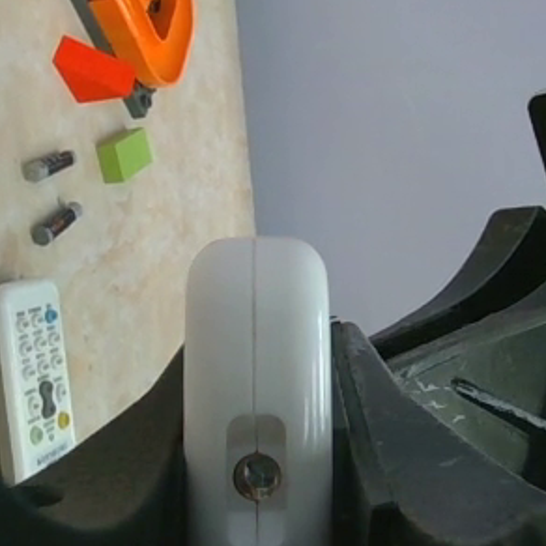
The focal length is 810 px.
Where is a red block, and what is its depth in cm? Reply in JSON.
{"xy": [98, 77], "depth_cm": 48.4}
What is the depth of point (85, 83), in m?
0.48
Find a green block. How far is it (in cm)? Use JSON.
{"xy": [124, 152], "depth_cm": 52.1}
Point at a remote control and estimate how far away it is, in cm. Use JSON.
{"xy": [30, 397], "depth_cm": 38.0}
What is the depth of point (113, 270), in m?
0.52
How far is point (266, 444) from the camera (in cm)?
8.6
